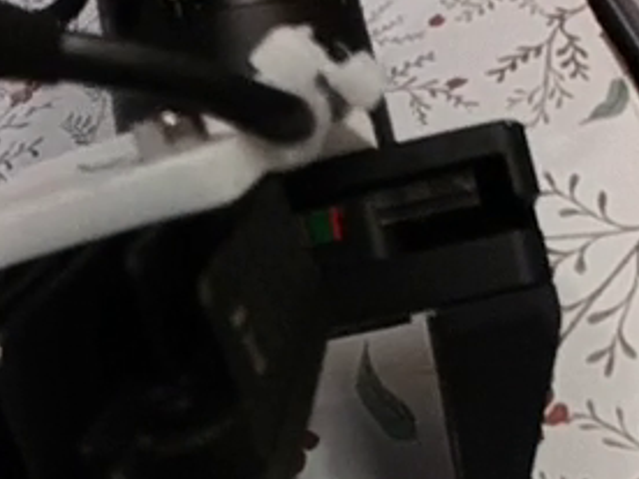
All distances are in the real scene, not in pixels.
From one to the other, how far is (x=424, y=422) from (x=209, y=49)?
10.7cm

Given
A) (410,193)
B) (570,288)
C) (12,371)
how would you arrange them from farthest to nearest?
1. (570,288)
2. (410,193)
3. (12,371)

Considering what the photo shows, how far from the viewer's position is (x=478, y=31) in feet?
0.982

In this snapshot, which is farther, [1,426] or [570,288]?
[570,288]

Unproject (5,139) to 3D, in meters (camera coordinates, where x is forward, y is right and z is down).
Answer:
(0.344, -0.143, -0.049)

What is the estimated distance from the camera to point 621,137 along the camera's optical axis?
241 mm

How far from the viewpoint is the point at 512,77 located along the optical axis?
0.900 feet

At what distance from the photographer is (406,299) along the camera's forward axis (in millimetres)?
123

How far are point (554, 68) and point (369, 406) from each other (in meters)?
0.146

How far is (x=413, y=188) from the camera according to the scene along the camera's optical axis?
125 mm

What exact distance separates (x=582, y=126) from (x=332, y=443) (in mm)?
133

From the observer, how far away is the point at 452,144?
0.406 ft

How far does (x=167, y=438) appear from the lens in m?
0.052

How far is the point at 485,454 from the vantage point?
125mm

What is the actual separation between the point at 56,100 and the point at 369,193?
26.8cm

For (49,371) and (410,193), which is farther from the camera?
(410,193)

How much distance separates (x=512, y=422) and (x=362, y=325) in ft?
0.097

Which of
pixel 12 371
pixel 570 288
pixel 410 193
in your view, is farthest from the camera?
pixel 570 288

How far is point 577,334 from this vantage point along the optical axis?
7.79 inches

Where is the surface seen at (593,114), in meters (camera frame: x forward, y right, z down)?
(0.251, 0.091, -0.043)

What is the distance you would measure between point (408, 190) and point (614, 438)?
0.305 feet

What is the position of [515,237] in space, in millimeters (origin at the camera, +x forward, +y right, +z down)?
(121, 30, -1)

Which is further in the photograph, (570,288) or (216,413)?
(570,288)
